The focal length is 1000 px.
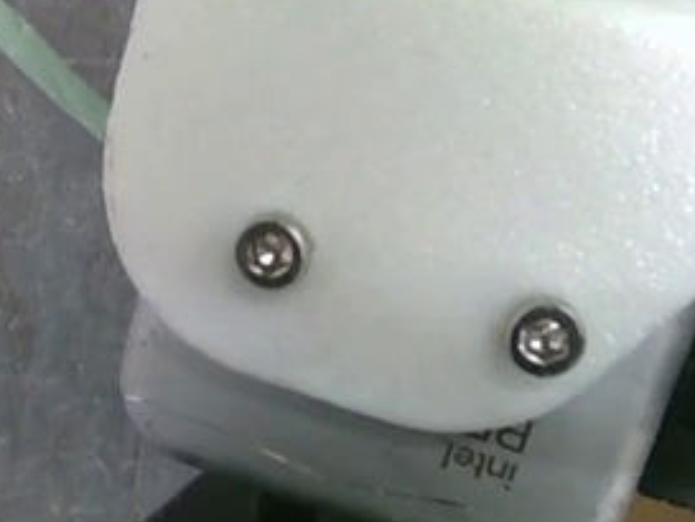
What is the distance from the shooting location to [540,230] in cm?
7.7

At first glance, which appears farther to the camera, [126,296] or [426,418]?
[126,296]

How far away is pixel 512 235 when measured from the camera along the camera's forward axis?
77 mm

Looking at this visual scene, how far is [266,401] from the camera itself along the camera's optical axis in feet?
0.304

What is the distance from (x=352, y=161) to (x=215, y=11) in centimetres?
1.6

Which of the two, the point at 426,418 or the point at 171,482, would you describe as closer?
the point at 426,418

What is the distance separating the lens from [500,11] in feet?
0.246

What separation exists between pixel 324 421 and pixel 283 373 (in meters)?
0.012

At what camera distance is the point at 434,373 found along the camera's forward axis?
8.0 cm

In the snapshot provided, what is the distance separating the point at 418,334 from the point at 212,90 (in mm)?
25

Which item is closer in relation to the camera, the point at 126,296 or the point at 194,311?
the point at 194,311

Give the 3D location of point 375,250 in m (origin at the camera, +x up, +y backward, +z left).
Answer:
(0.001, -0.079, -0.002)

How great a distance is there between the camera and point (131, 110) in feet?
0.262

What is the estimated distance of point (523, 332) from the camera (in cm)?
7.7

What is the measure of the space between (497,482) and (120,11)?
1.194ft

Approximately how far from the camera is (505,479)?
0.090m

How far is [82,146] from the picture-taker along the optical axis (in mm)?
405

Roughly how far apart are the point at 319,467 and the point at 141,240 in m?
0.028

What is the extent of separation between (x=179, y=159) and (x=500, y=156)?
0.025 metres

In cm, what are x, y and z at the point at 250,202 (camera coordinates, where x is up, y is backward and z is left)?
(0.5, -8.0, 0.8)

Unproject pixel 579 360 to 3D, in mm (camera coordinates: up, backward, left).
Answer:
(-8, -78, -18)
